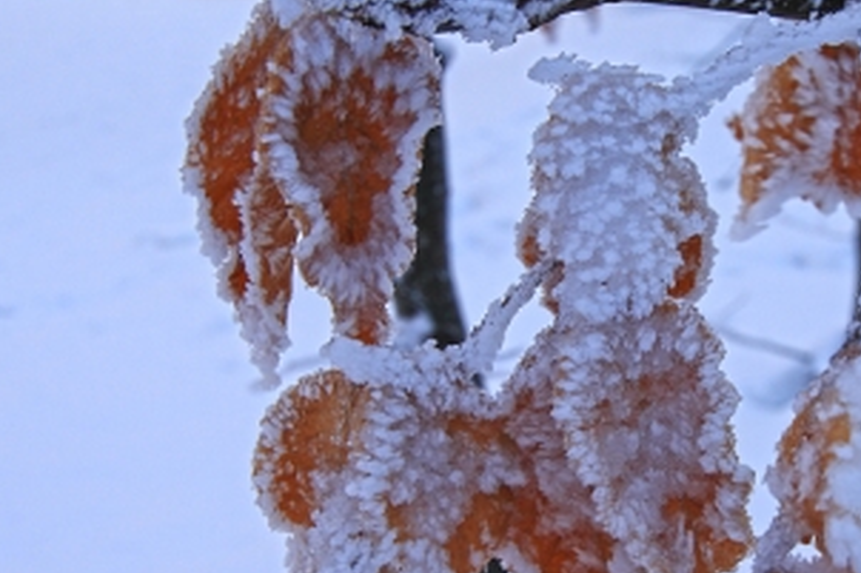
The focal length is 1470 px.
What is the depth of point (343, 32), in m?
0.287
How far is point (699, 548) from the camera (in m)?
0.282
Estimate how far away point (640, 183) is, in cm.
27.4
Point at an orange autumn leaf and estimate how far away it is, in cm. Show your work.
Location: (246, 186)
Edges: (258, 7), (266, 374)
Apparent size = sqrt((266 - 258)^2 + (374 - 7)^2) = 367 px
Physical size: about 7.5 cm
Distance = focal length * physical size / apparent size = 1470 * 7.5 / 367 = 30.0 cm
